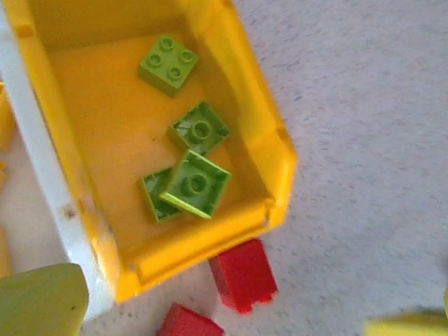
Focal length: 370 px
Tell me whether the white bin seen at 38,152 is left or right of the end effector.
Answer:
Left
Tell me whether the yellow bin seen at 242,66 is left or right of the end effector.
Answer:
Left
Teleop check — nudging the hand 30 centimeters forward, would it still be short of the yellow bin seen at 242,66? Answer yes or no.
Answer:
No
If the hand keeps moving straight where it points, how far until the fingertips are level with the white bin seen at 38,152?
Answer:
About 7.9 centimeters
